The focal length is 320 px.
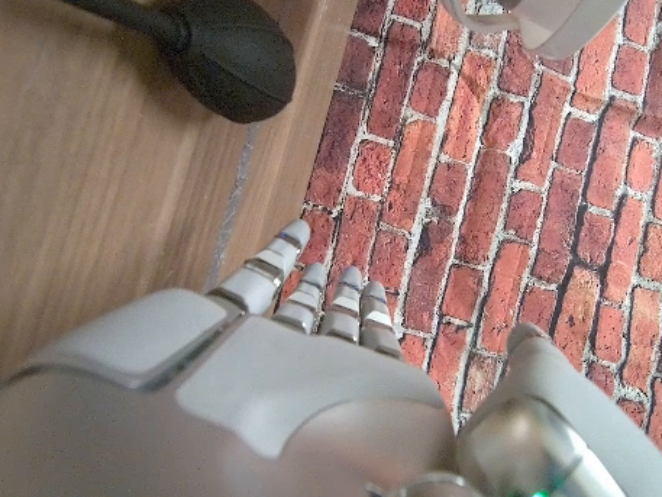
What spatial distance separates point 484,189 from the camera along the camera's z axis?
0.531m

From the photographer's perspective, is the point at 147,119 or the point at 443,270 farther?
the point at 443,270

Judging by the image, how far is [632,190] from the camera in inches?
19.80

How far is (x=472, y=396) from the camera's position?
0.529 metres

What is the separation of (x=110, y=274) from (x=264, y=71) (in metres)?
0.118

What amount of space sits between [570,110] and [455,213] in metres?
0.268

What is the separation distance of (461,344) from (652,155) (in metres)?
0.476

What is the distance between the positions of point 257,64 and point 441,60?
1.606 ft

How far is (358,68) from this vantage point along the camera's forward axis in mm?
554

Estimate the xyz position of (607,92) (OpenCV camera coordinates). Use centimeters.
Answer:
(49.7, -26.1, 50.9)

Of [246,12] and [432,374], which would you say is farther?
[432,374]

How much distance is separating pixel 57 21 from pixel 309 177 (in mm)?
411

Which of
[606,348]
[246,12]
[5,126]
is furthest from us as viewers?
[606,348]

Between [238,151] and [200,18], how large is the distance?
122mm

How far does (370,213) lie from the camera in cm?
54.4

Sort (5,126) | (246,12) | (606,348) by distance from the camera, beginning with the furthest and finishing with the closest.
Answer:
(606,348), (246,12), (5,126)

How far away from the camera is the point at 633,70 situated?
1.661 ft

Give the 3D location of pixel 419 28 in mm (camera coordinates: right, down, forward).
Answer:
(156, -351, 547)

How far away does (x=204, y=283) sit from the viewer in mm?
275

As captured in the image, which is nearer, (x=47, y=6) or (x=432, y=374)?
(x=47, y=6)

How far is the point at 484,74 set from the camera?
53.4 cm

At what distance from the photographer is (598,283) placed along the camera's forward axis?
0.500 metres

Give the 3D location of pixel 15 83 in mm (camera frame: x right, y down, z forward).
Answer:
(-94, -46, 118)
